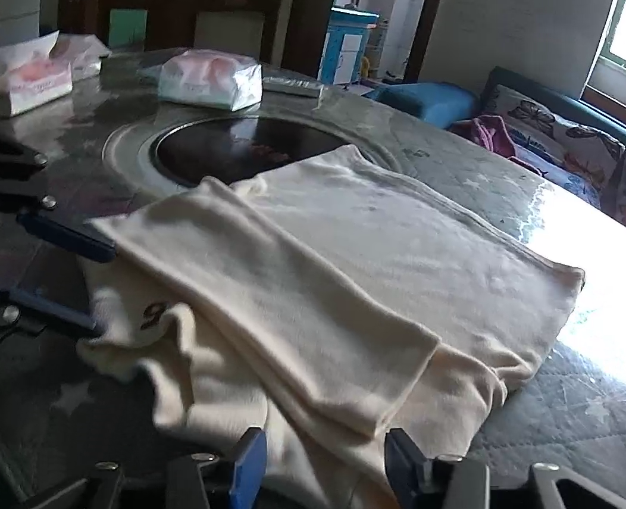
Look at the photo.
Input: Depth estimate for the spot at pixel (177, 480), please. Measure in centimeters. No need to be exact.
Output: Approximately 8 centimeters.
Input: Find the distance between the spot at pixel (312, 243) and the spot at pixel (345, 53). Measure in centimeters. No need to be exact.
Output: About 339 centimeters, straight-line.
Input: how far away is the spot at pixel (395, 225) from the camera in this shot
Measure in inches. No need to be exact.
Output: Roughly 15 inches from the viewpoint.
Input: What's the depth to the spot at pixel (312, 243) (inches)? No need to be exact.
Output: Maybe 13 inches.
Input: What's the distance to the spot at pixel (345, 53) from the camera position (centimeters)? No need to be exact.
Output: The depth is 329 centimeters.
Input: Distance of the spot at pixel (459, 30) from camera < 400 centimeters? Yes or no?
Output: Yes.
